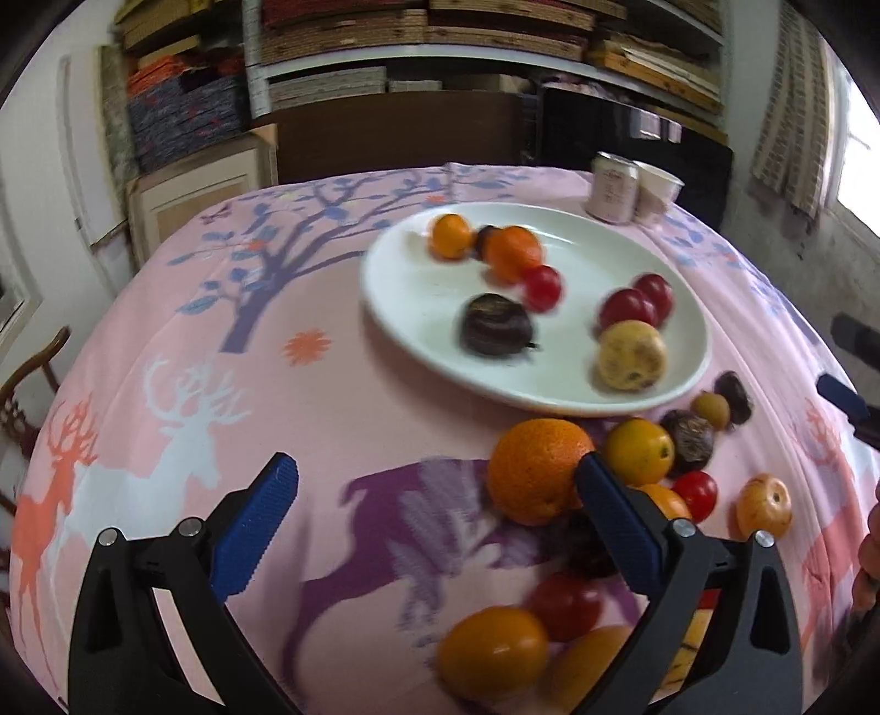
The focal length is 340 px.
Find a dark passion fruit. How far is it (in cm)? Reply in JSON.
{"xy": [495, 331], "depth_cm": 18.4}
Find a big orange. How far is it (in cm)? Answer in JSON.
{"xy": [536, 476], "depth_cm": 11.4}
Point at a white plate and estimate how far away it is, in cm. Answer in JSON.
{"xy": [417, 325], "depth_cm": 21.2}
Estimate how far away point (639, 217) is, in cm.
37.4
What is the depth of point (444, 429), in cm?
17.0
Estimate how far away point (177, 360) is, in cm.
19.9
